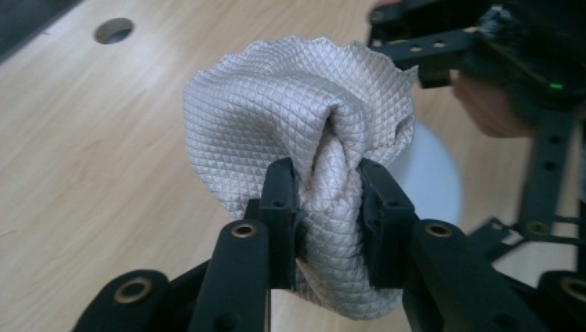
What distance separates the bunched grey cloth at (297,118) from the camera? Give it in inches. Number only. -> 3.5
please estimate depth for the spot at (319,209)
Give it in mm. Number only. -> 86
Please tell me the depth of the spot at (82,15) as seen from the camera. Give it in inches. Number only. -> 15.4
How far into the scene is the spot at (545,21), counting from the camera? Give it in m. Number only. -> 0.102
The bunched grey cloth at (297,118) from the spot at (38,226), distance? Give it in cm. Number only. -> 28.3
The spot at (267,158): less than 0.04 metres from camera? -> No.
